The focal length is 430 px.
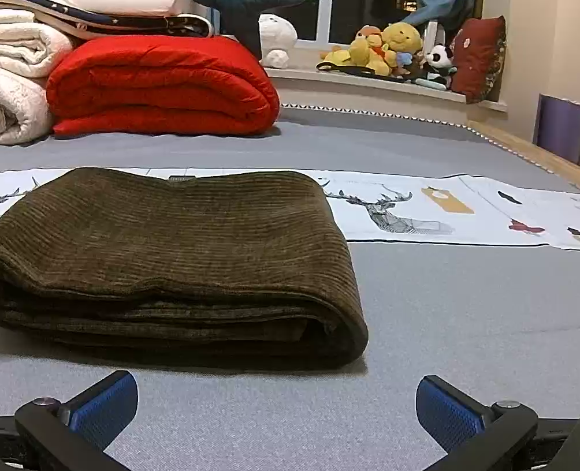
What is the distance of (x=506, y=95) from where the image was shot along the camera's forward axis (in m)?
1.58

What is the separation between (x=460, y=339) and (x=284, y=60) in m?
1.41

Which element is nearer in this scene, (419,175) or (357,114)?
(419,175)

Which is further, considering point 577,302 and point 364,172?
point 364,172

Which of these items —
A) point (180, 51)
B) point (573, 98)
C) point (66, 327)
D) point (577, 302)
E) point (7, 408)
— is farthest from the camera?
point (573, 98)

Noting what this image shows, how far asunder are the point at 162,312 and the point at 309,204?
0.701ft

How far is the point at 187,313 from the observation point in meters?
0.28

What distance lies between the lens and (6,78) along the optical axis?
2.894ft

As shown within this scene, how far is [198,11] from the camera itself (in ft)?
3.58

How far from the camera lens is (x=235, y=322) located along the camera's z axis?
28.7cm

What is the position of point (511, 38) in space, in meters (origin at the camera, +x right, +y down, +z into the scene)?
(0.903, -0.826, 1.478)

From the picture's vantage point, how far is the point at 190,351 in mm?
304

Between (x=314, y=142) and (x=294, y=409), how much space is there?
845 mm

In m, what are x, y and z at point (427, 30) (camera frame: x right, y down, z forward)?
(0.655, -0.990, 1.834)

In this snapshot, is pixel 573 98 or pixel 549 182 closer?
pixel 549 182

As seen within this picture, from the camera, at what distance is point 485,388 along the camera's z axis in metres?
0.29

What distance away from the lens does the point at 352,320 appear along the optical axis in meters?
0.29

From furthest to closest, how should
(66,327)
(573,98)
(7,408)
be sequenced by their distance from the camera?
(573,98) > (66,327) > (7,408)

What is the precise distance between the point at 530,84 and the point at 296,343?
1.76 metres

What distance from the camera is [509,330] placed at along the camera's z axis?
1.207ft

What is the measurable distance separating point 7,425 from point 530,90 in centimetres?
193.8

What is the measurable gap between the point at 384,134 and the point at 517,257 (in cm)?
79.1

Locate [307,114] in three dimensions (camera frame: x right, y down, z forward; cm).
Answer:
(6.0, -40.6, 141.5)
